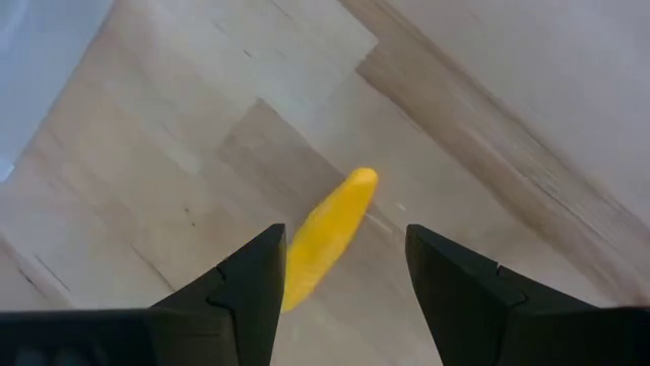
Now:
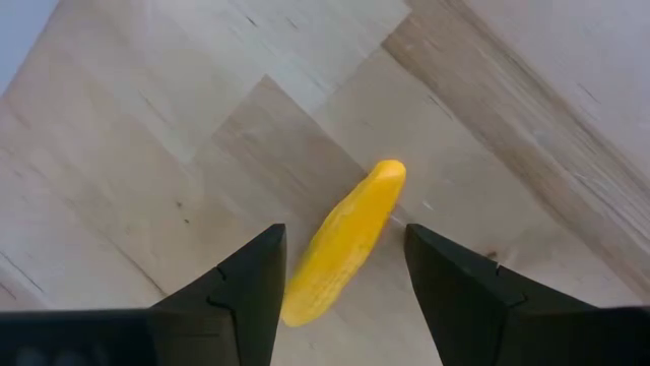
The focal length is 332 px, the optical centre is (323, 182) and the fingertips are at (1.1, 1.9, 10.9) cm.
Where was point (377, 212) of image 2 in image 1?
[354, 212]
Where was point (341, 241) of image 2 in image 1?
[321, 236]
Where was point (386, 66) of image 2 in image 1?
[360, 88]
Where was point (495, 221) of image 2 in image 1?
[462, 219]
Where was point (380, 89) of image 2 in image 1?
[355, 107]
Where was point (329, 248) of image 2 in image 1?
[310, 243]
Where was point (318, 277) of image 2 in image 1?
[300, 268]
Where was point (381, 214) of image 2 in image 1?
[357, 212]
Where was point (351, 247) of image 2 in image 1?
[330, 242]
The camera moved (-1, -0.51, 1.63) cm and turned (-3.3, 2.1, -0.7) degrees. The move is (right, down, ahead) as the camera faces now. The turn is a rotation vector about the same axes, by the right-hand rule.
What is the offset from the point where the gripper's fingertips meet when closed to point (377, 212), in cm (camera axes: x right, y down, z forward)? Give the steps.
In image 1: (354, 212)
Lens distortion: small
With the camera's turn undone = (354, 212) rotated by (3.3, -2.1, 0.7) degrees = (341, 193)
Parallax in x = 341 - 377 = -36 px
Pixels from centre = 341 - 323 = 18 px
Depth = (focal length × move right - pixels from centre × move ahead) / parallax = (332 × (-1) - 18 × 1.63) / (-36) = (-332 - 29.34) / (-36) = -361.34 / (-36) = 10.0 cm
Right of the camera = (x - centre x) × depth / focal length = (377 - 323) × 10.0 / 332 = 1.6 cm
Down from the camera = (y - centre y) × depth / focal length = (212 - 182) × 10.0 / 332 = 0.9 cm
From the fingertips = (right, down, depth) - fingertips = (1.6, 0.9, 10.0) - (1.1, 1.9, 10.9) = (0.5, -1.0, -0.9) cm
Would the fingertips close on that exact spot? maybe
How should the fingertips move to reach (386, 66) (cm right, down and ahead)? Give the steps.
In image 1: (360, 88)
Lens distortion: small
With the camera's turn undone = (360, 88) rotated by (3.3, -2.1, 0.7) degrees = (350, 68)
Parallax in x = 350 - 386 = -36 px
Pixels from centre = 350 - 323 = 27 px
Depth = (focal length × move right - pixels from centre × move ahead) / parallax = (332 × (-1) - 27 × 1.63) / (-36) = (-332 - 44.01) / (-36) = -376.01 / (-36) = 10.4 cm
Right of the camera = (x - centre x) × depth / focal length = (386 - 323) × 10.4 / 332 = 2.0 cm
Down from the camera = (y - centre y) × depth / focal length = (66 - 182) × 10.4 / 332 = -3.6 cm
From the fingertips = (right, down, depth) - fingertips = (2.0, -3.6, 10.4) - (1.1, 1.9, 10.9) = (0.9, -5.5, -0.5) cm
Would the fingertips close on that exact spot? no
